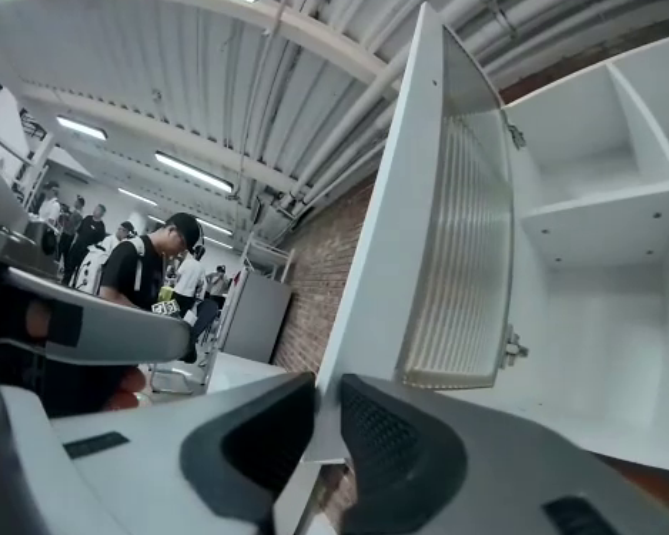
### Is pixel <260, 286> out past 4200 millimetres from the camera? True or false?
False

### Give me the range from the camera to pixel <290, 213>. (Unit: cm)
280.5 centimetres

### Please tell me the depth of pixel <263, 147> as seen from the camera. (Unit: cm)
221.9 centimetres

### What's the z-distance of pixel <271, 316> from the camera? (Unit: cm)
200.1 centimetres

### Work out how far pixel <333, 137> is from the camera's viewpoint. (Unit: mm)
1368 millimetres

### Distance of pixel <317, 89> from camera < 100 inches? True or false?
True

